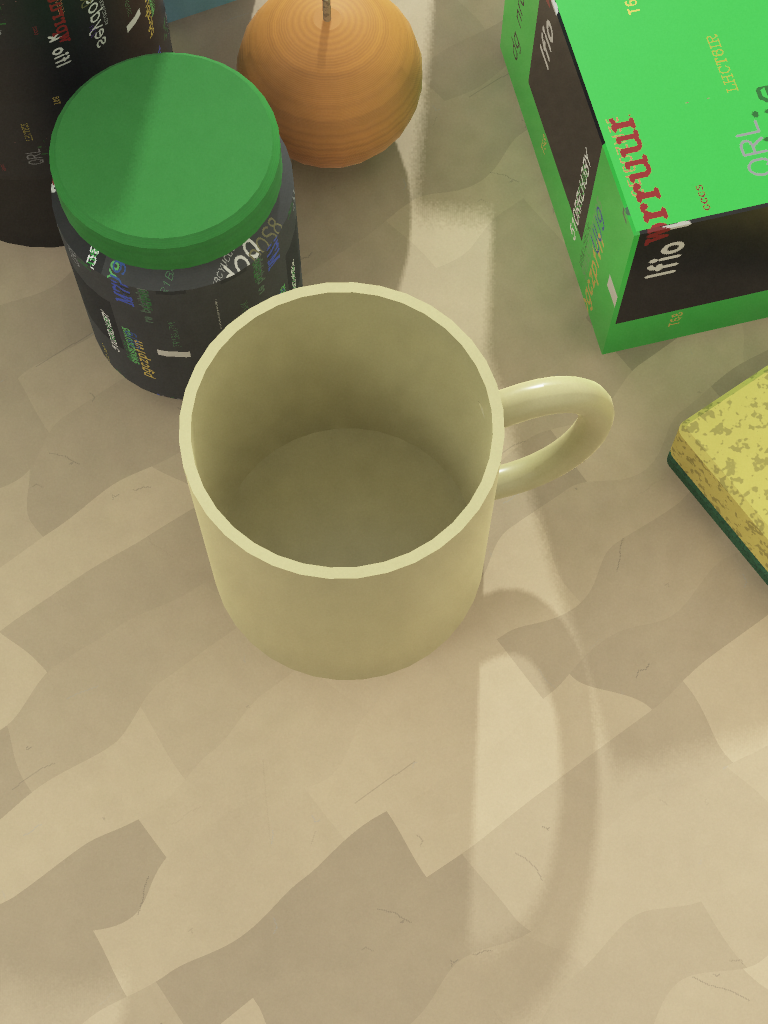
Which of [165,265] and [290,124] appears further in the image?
[290,124]

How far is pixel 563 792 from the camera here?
19.01 inches

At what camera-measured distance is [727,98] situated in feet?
1.581

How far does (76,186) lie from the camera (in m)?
0.446

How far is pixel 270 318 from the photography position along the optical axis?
0.443 metres

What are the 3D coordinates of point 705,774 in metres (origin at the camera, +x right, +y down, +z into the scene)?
(0.093, 0.076, 0.485)

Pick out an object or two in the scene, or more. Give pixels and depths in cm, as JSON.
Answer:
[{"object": "jar", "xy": [172, 209], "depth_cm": 44.4}]

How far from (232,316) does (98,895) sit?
0.168m

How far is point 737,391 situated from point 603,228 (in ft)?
0.206

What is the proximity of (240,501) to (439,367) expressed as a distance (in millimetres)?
87

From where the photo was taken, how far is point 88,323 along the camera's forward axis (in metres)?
0.538

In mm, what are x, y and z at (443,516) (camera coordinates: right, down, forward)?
(18, 1, 510)

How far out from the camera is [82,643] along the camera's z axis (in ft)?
1.637

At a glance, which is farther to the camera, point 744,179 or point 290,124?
point 290,124

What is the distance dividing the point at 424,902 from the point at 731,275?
205 millimetres

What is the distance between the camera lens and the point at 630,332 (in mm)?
523

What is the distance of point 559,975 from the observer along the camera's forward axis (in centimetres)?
46.4

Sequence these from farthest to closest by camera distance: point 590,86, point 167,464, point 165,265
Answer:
point 167,464, point 590,86, point 165,265
